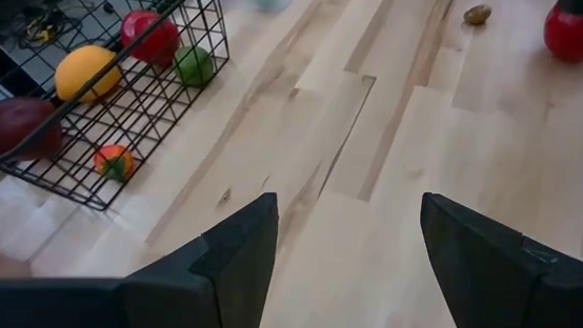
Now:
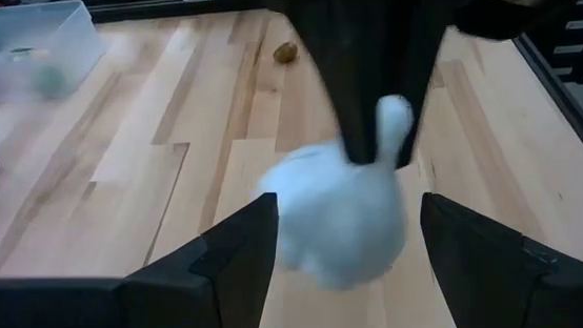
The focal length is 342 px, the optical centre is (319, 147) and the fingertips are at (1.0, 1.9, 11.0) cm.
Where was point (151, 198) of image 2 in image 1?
[341, 113]
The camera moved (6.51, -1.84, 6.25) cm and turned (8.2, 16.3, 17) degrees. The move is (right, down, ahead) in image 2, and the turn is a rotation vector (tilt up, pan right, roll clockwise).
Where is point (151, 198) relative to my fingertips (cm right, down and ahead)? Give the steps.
Match in image 1: (341, 113)
Lens distortion: small
Without the rotation = (341, 113) rotated by (-8.2, -16.3, -17) degrees = (240, 171)
Parallax in x = 240 - 151 = 89 px
Pixels from centre = 240 - 319 = -79 px
Depth = (focal length · move right - pixels from centre · move ahead) / parallax = (342 · 6.51 - (-79) · 6.25) / 89 = (2226.42 - (-493.75)) / 89 = 2720.17 / 89 = 30.6 cm
Right of the camera ≈ -15.2 cm
Down from the camera ≈ 4.6 cm
From the fingertips = (right, down, depth) - fingertips = (-15.2, 4.6, 30.6) - (1.0, 1.9, 11.0) = (-16.2, 2.7, 19.6) cm
Between the fingers? no
